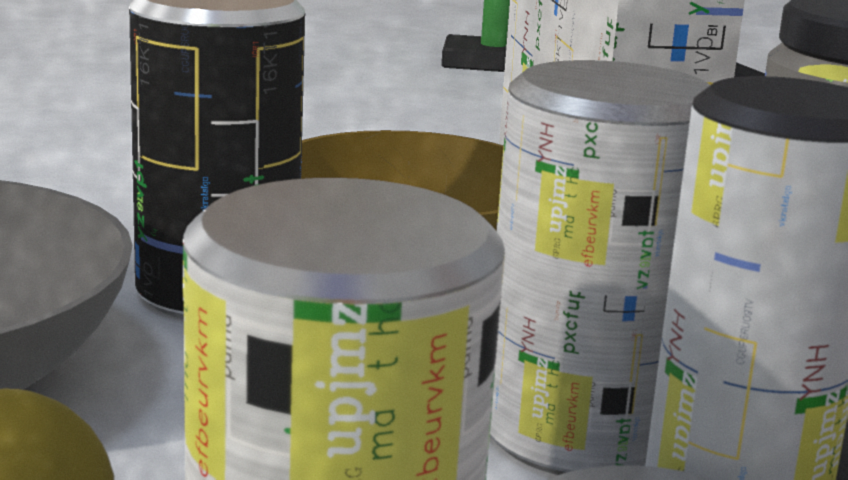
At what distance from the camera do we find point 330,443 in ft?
0.926

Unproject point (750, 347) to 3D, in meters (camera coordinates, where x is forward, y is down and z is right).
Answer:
(0.341, 0.028, 0.085)

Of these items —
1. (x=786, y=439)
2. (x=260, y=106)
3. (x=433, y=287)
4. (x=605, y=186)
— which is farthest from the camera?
(x=260, y=106)

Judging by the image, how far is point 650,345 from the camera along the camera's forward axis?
15.74 inches

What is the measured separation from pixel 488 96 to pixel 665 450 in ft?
1.773

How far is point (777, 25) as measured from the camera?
47.26 inches

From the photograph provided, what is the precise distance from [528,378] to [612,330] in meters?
0.032

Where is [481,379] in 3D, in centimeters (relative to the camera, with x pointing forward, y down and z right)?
(29.9, 3.2, 1.3)

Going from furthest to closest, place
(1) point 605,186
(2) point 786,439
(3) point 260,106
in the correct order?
(3) point 260,106
(1) point 605,186
(2) point 786,439

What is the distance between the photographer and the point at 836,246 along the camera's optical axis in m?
0.331

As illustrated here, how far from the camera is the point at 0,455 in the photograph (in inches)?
12.26

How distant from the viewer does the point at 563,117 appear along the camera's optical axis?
378 mm

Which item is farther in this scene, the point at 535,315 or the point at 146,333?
the point at 146,333

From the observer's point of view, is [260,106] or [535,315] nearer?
[535,315]

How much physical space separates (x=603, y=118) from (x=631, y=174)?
0.73 inches

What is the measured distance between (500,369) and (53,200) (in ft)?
0.635

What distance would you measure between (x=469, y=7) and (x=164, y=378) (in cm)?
78.9

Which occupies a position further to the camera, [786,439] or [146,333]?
[146,333]

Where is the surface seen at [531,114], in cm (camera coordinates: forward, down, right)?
(38.6, -3.7, 3.2)

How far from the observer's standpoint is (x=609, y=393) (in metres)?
0.402

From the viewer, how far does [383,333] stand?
27.5cm

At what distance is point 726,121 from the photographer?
1.083 ft

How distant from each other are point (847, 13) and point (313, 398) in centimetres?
28.3
